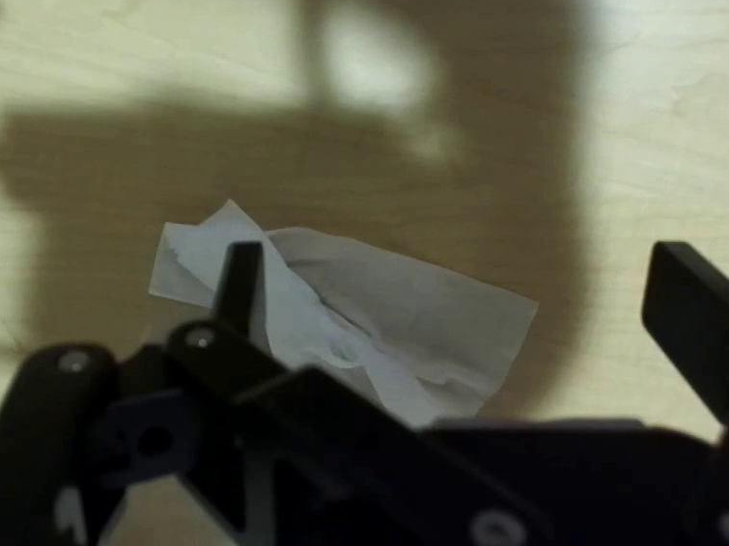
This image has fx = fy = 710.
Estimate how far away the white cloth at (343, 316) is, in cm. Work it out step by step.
True size ≈ 16.7 cm
Endpoints: (158, 250), (505, 374)
Size in pixels = √((505 − 158)² + (374 − 250)²) = 368 px
Distance = focal length × true size / size in pixels = 710 × 16.7 / 368 = 32.2 cm
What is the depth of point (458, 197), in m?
0.308
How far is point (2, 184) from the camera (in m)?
0.306
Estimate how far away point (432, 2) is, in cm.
29.0
